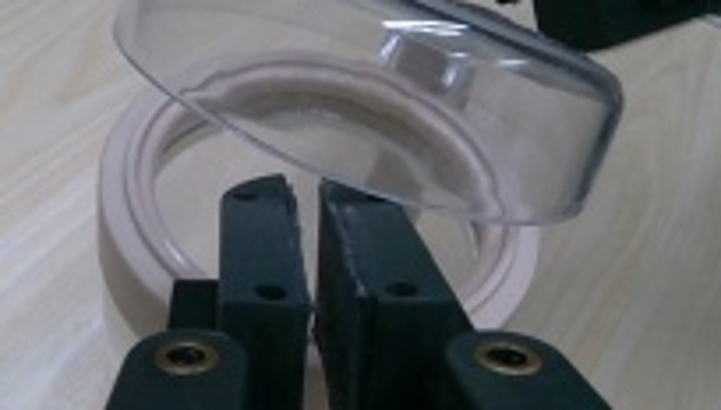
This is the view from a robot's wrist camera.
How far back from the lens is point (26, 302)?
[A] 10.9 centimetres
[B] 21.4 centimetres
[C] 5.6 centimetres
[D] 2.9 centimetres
[B]
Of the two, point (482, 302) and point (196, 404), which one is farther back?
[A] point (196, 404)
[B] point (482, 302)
[B]
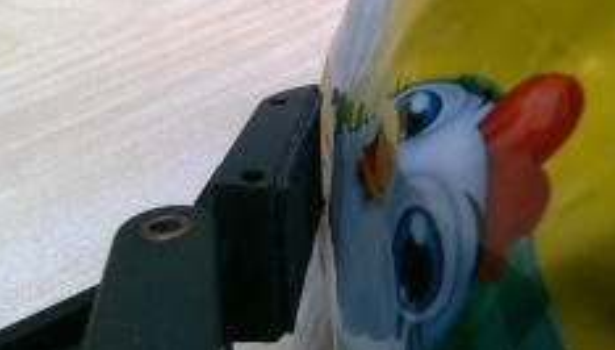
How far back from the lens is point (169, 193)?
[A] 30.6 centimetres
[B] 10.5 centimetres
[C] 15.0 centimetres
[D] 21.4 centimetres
[C]
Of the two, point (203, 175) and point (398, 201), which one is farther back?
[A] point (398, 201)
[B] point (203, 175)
[B]
